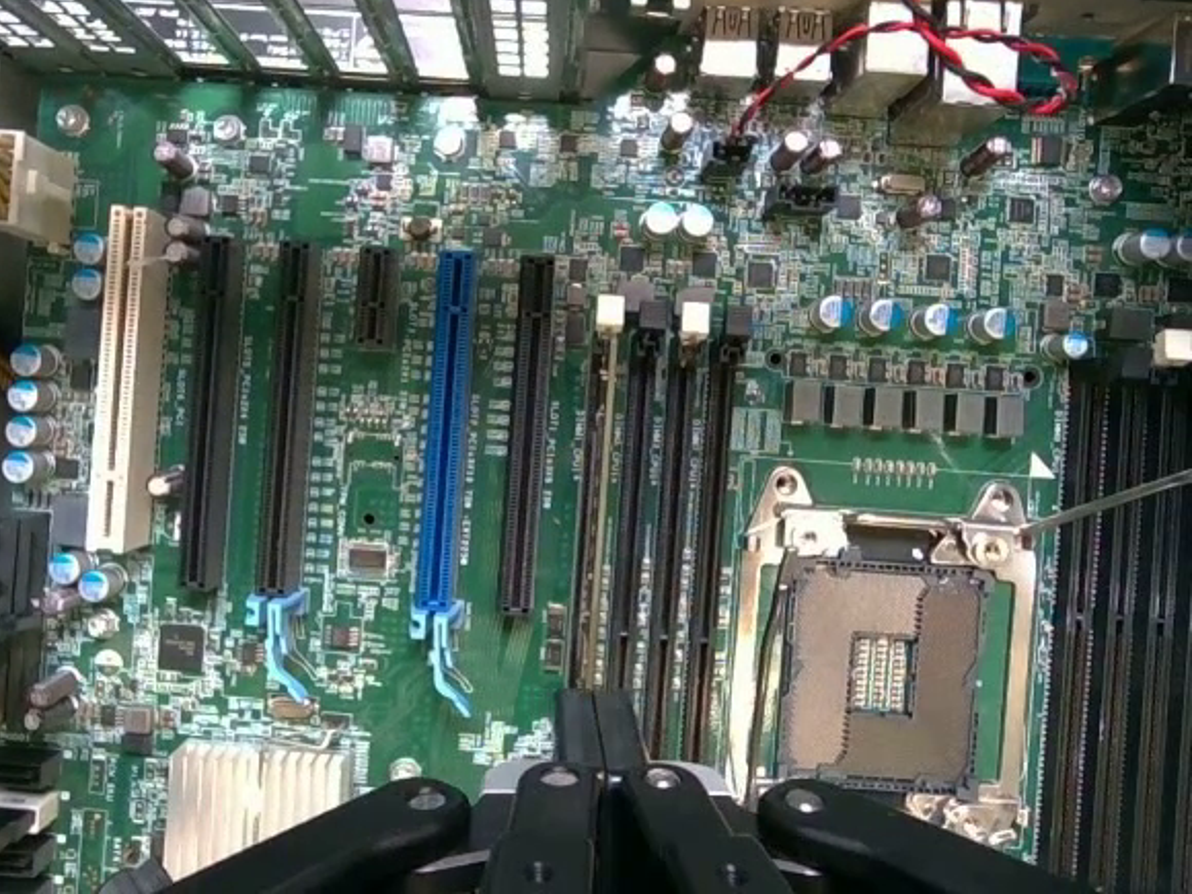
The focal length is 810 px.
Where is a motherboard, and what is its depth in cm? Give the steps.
Location: (444, 410)
Edge pixels: (25, 484), (1058, 499)
Size in pixels = sqrt((1058 - 25)^2 + (499 - 484)^2) = 1033 px
True size: about 27.2 cm
Distance = focal length * true size / size in pixels = 810 * 27.2 / 1033 = 21.3 cm
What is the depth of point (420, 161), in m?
0.213
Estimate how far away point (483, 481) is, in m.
0.213
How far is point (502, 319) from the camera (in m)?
0.212
